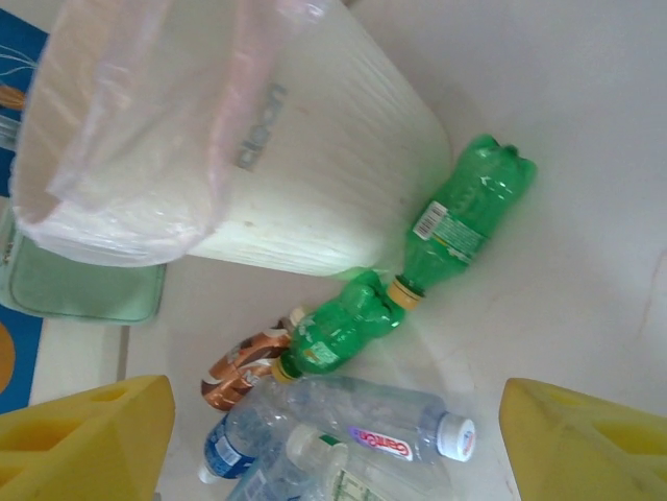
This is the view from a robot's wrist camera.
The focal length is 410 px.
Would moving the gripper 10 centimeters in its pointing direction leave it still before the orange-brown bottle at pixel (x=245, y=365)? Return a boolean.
True
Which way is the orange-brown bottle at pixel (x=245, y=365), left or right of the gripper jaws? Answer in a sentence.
To grasp the orange-brown bottle at pixel (x=245, y=365), the jaws have to slide left.
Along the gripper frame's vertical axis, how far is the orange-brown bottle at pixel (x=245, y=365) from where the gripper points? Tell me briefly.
Shift 25.2 centimeters down.
